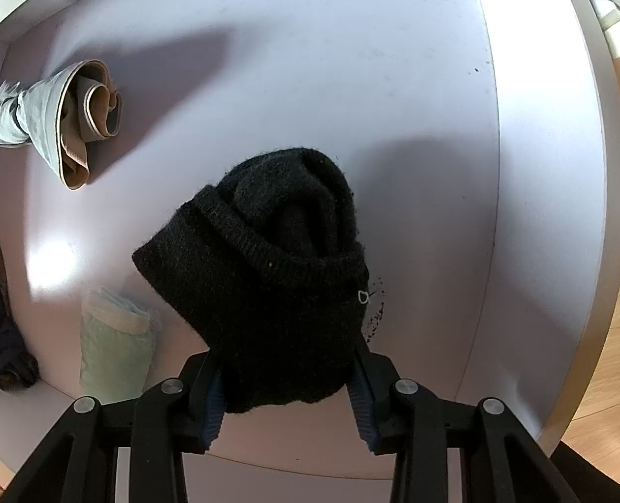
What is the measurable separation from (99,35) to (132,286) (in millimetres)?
155

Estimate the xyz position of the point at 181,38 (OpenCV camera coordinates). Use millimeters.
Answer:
(-61, -106, 112)

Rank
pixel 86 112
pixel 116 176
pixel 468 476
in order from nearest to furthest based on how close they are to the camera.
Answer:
pixel 468 476, pixel 86 112, pixel 116 176

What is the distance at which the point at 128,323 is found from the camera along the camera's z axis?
12.9 centimetres

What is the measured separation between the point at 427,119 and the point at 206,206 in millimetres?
94

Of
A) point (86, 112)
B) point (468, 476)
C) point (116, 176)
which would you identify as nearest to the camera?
point (468, 476)

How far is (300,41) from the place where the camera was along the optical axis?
109mm

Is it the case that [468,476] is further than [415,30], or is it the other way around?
[415,30]

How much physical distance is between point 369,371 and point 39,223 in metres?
0.203

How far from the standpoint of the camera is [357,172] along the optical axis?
0.383 feet

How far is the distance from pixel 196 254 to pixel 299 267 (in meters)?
0.028

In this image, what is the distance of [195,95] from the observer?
11.7 centimetres

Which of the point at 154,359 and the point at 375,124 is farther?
the point at 154,359

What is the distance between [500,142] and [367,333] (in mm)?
104

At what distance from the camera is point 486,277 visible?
0.388 feet

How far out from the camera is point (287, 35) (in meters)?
0.109

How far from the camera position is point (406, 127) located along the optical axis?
0.112 meters

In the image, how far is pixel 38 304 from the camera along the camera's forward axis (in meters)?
0.146

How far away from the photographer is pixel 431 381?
127 mm

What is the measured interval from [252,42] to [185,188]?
74 mm

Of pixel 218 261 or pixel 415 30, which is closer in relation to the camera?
pixel 218 261

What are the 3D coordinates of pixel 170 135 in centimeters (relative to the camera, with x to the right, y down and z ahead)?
(-6.3, -5.3, 12.0)

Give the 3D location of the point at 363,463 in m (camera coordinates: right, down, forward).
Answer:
(0.033, 0.121, 0.141)
